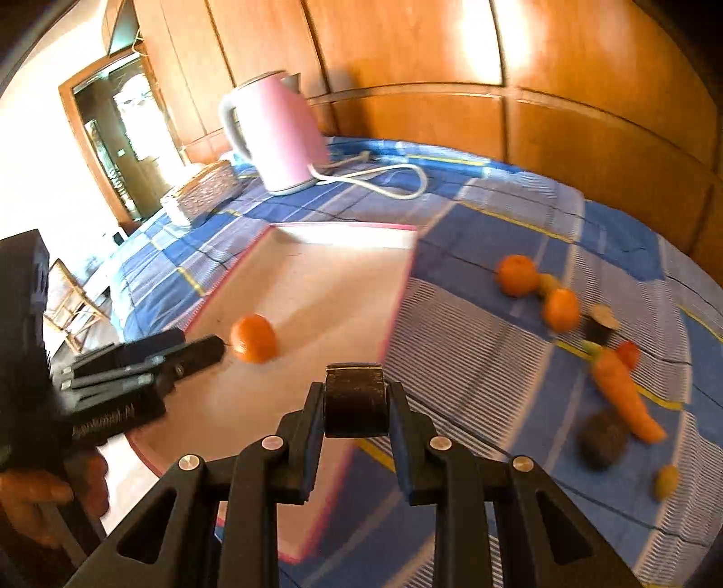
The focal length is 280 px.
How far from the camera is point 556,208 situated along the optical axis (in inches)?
11.01

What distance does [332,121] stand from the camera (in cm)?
52.6

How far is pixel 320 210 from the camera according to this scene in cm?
39.5

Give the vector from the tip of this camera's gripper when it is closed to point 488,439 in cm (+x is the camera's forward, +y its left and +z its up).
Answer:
(2.6, -8.6, -4.5)

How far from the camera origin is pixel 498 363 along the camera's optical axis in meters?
0.190

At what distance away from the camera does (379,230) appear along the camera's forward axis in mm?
283

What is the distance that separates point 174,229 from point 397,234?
588 mm

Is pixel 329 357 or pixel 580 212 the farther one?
pixel 580 212

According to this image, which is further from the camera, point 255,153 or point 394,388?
point 255,153

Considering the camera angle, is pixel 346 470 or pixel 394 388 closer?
pixel 394 388

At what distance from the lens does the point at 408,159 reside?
1.561 feet

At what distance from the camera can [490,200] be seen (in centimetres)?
32.6

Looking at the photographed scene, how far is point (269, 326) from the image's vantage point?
0.219 metres

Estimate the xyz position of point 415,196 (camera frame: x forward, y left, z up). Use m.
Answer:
(0.364, -0.085, 0.168)

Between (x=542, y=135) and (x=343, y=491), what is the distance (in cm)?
51.6

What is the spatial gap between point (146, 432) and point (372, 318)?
0.789ft

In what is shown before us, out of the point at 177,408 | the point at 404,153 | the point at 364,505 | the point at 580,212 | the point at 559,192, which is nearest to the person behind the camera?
the point at 364,505

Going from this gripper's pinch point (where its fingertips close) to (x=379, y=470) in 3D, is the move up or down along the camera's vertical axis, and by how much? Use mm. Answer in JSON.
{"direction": "down", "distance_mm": 62}

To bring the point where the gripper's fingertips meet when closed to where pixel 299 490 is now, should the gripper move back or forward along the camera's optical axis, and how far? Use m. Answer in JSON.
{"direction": "back", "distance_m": 0.067}

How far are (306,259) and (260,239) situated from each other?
67mm

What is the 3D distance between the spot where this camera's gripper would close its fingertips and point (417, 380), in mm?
79

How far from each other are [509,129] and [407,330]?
1.287 feet

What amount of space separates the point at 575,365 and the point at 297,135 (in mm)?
512

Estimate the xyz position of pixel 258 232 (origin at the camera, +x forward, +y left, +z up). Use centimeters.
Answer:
(39.4, 15.0, 12.7)

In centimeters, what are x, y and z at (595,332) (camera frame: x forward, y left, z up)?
(17.2, -20.4, -1.5)

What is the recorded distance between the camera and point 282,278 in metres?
0.297

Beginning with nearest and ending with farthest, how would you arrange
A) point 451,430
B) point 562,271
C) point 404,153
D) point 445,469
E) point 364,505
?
point 445,469, point 364,505, point 451,430, point 562,271, point 404,153
